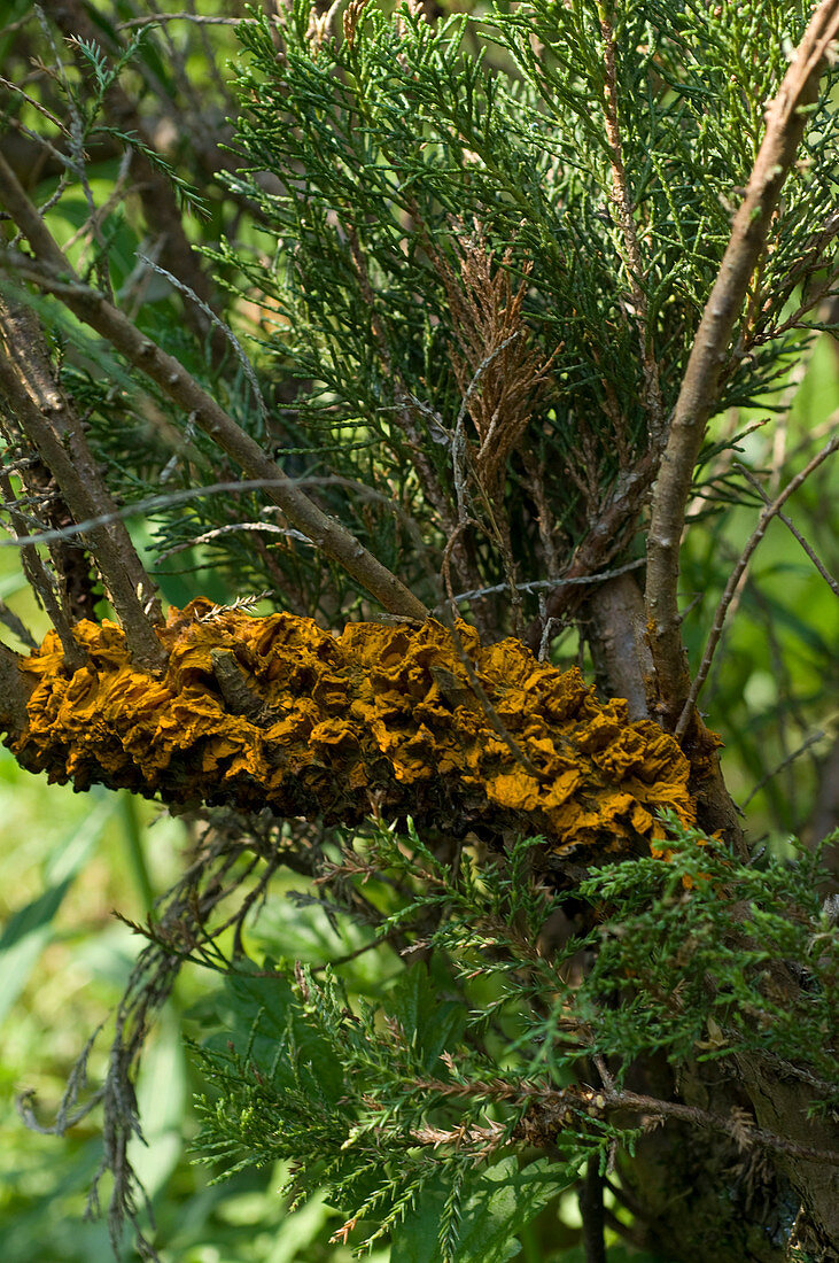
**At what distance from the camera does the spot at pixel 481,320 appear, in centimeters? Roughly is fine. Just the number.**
39

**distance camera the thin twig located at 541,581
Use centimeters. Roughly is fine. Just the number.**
40

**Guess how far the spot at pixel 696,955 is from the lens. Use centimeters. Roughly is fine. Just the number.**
32

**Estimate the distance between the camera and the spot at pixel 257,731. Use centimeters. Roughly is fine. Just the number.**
36

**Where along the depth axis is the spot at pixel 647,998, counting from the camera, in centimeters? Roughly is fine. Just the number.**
33

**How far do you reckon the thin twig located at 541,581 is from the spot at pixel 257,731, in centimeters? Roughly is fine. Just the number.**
10

